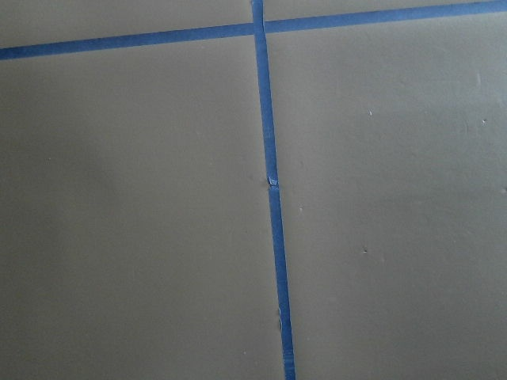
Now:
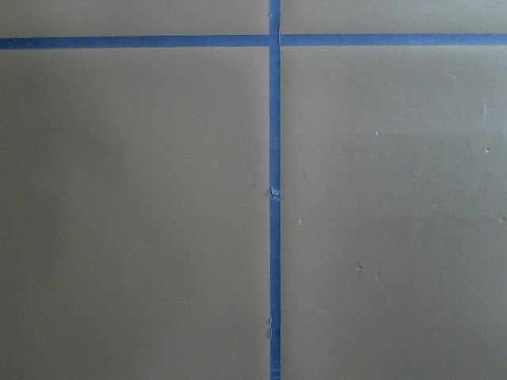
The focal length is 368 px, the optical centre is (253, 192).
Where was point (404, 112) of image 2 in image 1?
[396, 89]
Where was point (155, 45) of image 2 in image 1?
[139, 44]
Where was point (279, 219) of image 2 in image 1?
[279, 209]
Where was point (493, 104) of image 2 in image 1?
[486, 73]
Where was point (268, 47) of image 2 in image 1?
[253, 36]
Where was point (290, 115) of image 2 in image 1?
[281, 103]
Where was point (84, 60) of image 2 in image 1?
[68, 65]
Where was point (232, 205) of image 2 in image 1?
[231, 199]
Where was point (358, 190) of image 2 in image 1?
[357, 172]
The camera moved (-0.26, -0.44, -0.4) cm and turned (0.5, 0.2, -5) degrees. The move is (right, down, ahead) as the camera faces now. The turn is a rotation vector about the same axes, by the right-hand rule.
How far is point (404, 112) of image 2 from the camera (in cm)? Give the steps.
Match in image 1: (396, 89)
Lens distortion: small
Corrected for the turn = (396, 89) rotated by (-0.5, -0.2, 5) degrees = (402, 105)
Shift in y = 105 - 112 = -7 px, too small to triangulate
Depth by eye: about 32.6 cm
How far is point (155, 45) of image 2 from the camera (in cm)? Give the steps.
Match in image 1: (139, 44)
Lens distortion: small
Corrected for the turn = (139, 44) rotated by (-0.5, -0.2, 5) degrees = (151, 38)
Shift in y = 38 - 45 = -7 px, too small to triangulate
Depth by eye: about 32.2 cm
